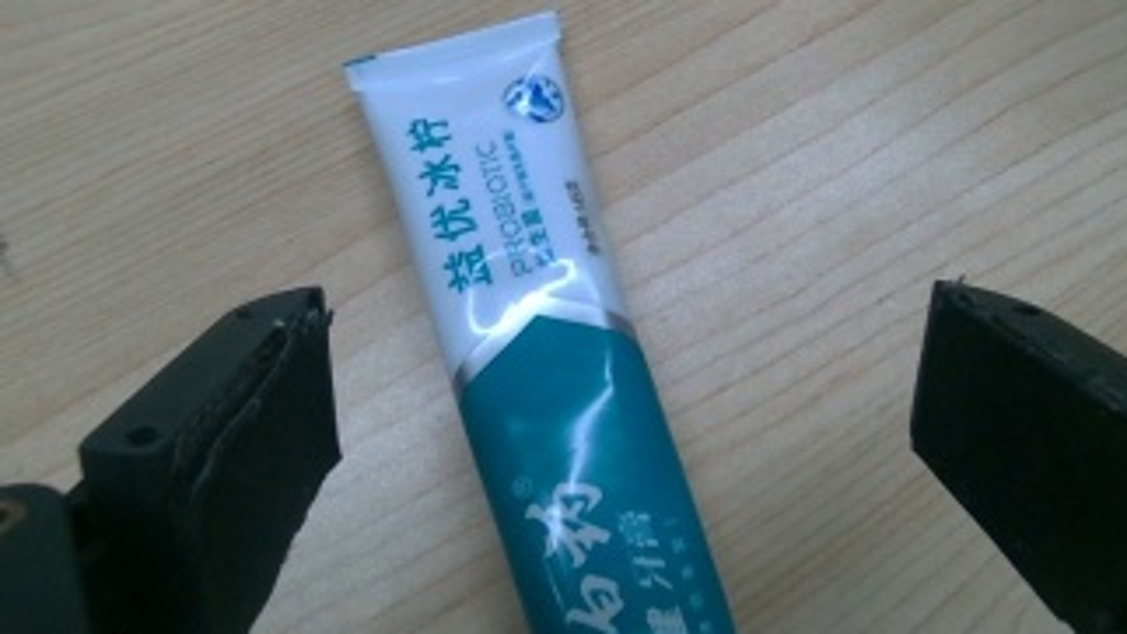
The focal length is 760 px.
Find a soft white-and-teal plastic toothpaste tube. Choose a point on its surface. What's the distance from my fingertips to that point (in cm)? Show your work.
Where the fingertips would meet: pixel (611, 334), depth ≈ 11.4 cm
Soft white-and-teal plastic toothpaste tube: pixel (467, 99), depth ≈ 15.5 cm
Forward = object depth - fingertip depth = 15.5 - 11.4 = 4.1 cm
Right of the fingertips ≈ -2.6 cm
Down from the fingertips ≈ -4.5 cm
Distance = √(forward² + right² + down²) = √(4.1² + (-2.6)² + (-4.5)²) = 6.6 cm
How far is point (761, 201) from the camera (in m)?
0.157
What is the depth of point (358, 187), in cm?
16.6
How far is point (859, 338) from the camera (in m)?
0.148
